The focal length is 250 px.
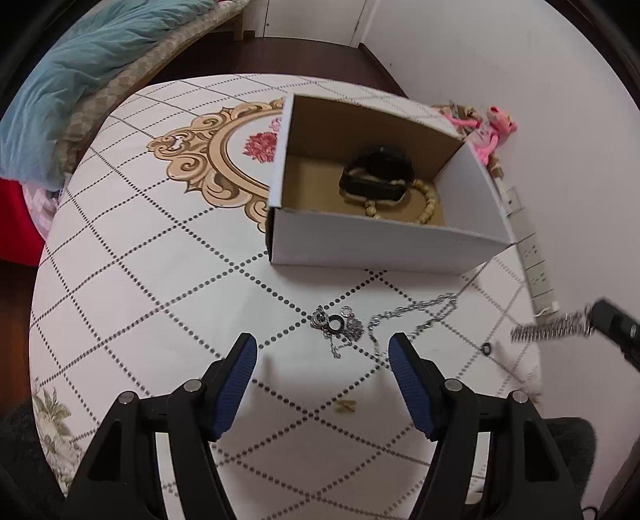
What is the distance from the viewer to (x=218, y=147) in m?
0.207

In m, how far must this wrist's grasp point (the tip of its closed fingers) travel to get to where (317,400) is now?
0.053

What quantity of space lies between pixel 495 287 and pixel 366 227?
0.632 feet

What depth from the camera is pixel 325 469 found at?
12.8 centimetres

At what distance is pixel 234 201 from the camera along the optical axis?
18.8 cm

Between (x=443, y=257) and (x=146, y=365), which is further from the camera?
(x=443, y=257)

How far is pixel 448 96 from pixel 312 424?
4.018ft

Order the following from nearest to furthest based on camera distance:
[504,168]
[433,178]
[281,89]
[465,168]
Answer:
1. [465,168]
2. [433,178]
3. [281,89]
4. [504,168]

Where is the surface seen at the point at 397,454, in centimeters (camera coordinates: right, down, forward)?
(5.7, 13.7, 14.0)

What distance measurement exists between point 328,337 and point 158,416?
0.121 meters

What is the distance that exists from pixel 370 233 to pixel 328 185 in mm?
98

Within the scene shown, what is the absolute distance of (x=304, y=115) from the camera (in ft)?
0.571

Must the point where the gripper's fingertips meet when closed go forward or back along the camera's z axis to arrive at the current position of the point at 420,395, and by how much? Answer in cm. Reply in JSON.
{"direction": "back", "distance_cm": 5.4}

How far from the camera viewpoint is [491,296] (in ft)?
0.696

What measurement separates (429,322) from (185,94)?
0.402m

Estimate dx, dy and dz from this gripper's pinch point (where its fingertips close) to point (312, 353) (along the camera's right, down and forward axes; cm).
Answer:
(-0.6, 2.0, 2.8)

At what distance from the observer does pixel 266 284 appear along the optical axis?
0.169 meters

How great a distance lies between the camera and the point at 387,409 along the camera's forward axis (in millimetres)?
153

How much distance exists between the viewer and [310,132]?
191 mm

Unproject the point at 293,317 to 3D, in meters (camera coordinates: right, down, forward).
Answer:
(-0.019, 0.031, 0.165)

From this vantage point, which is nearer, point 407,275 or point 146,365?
point 146,365

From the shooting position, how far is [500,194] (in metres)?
0.610

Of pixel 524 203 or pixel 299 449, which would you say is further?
pixel 524 203

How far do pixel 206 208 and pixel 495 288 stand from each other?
0.294m

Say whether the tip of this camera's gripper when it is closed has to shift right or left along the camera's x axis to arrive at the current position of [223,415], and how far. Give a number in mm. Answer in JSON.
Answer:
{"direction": "left", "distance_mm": 33}

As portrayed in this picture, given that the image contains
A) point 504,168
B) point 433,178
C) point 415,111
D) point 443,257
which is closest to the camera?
point 443,257

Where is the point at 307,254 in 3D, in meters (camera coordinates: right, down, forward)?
(-0.009, -0.011, 0.160)
